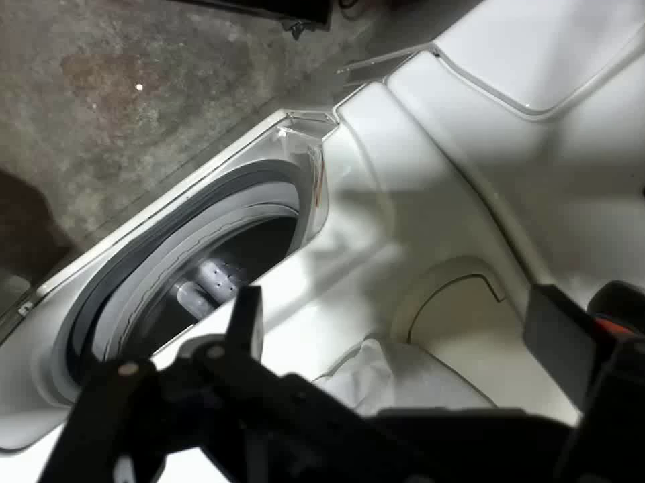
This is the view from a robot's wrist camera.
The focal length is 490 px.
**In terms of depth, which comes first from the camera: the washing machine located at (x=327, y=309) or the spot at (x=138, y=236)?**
the washing machine located at (x=327, y=309)

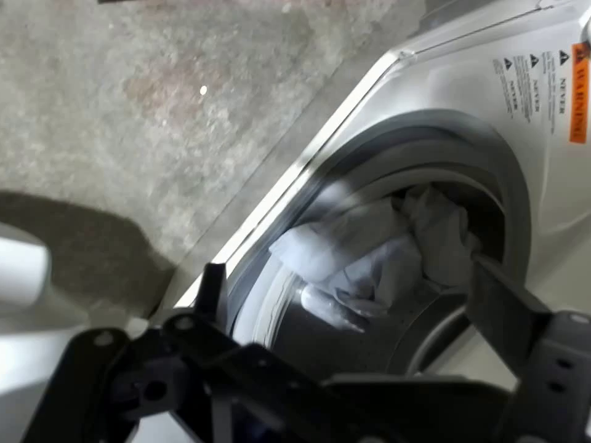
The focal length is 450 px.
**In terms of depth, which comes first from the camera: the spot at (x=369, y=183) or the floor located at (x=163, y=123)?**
the spot at (x=369, y=183)

